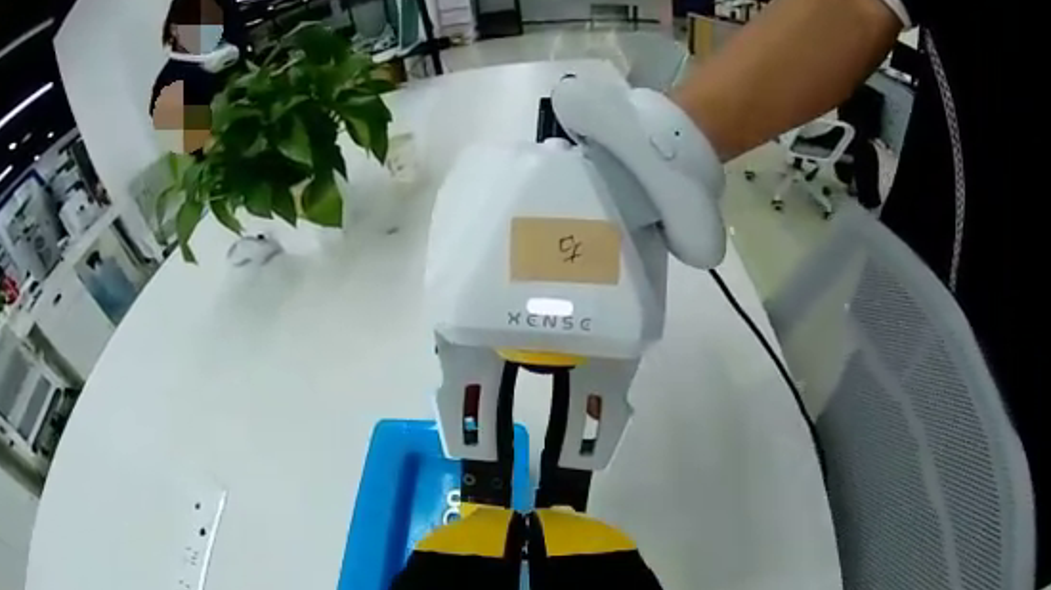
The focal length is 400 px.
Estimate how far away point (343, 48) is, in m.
0.406
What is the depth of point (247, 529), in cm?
28.4
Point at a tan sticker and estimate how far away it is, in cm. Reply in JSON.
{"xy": [549, 249], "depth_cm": 9.2}
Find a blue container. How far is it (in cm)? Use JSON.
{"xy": [409, 478], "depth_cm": 31.3}
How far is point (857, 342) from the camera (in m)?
0.292
